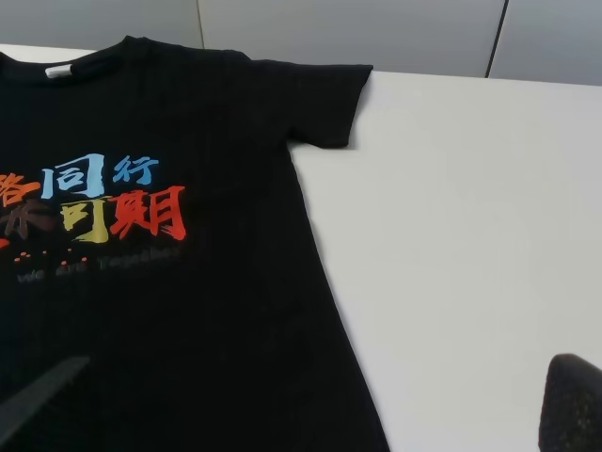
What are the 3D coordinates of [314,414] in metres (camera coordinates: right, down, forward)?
(0.008, 0.122, 0.377)

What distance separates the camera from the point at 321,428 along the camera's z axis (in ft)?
1.216

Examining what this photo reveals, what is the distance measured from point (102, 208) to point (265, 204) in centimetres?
14.2

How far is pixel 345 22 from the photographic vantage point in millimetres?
750

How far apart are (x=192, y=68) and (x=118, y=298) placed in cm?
32.5

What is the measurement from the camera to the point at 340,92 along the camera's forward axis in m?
0.637

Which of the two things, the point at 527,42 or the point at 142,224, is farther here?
the point at 527,42

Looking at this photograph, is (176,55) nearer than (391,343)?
No

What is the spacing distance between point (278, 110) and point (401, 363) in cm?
31.0

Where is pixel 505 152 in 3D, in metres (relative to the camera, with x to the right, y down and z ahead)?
(0.200, -0.075, 0.569)

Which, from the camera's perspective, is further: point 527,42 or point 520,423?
point 527,42

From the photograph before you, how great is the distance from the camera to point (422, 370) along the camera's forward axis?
40.9cm

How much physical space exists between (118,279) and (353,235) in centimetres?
19.5

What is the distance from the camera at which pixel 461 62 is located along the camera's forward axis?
76.8cm

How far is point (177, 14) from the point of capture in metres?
0.781

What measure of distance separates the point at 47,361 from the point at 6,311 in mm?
61

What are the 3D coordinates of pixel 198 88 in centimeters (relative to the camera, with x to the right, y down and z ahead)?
(-11.5, -15.3, 63.4)

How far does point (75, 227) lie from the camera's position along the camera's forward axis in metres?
0.488

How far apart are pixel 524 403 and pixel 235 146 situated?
1.116 feet

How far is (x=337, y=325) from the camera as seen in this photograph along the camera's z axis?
1.399 ft

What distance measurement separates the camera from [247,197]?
1.688 ft
